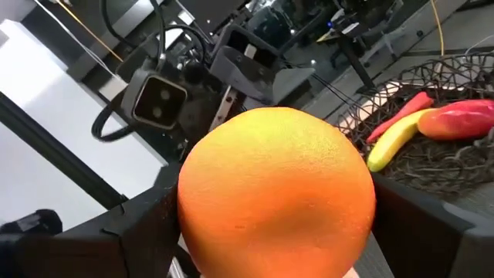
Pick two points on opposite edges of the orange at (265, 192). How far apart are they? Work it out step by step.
Physical span ≈ 6.7 cm
Opposite edges: (178, 192), (373, 192)
Span in the image = 373 − 178 = 195 px
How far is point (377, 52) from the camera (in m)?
3.361
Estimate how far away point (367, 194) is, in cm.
8.3
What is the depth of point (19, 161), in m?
2.352
